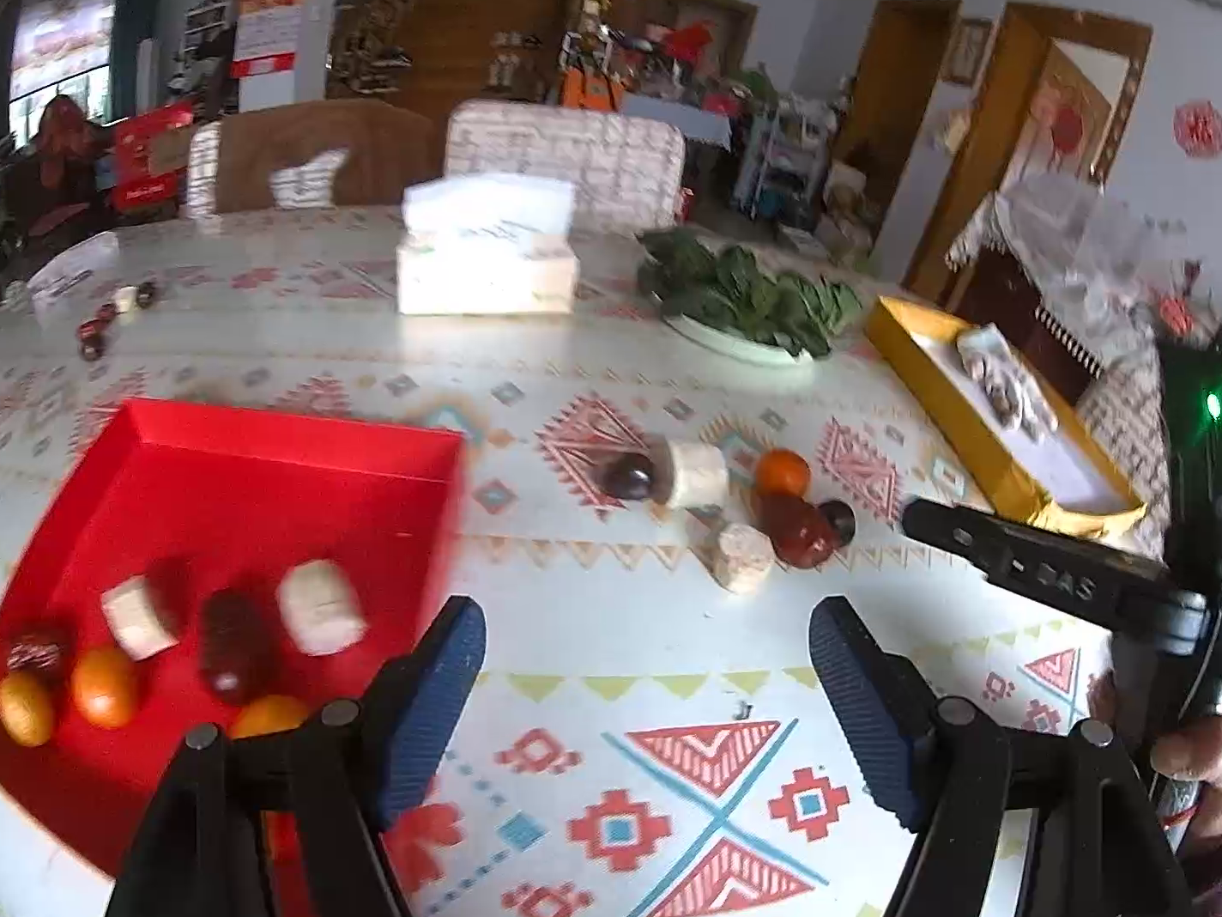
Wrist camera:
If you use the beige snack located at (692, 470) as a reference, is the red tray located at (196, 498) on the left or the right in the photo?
left

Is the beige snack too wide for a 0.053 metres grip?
No

